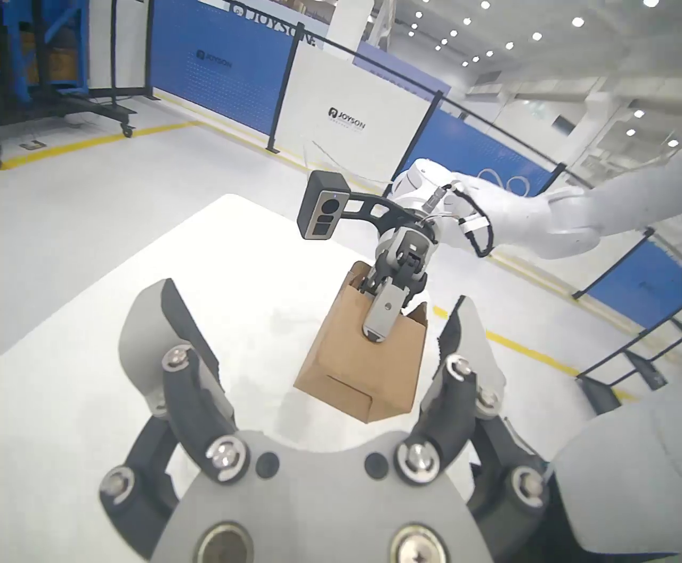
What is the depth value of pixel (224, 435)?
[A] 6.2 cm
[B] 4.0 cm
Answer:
[A] 6.2 cm
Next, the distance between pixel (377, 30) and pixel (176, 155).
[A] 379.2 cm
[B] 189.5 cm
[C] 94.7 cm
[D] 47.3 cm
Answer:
[A] 379.2 cm
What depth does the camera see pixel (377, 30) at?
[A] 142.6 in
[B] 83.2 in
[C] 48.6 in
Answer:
[A] 142.6 in
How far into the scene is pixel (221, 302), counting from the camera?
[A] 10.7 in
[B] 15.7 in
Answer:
[B] 15.7 in
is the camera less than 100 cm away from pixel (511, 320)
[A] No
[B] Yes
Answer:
[A] No
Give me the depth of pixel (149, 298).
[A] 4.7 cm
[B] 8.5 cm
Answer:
[B] 8.5 cm
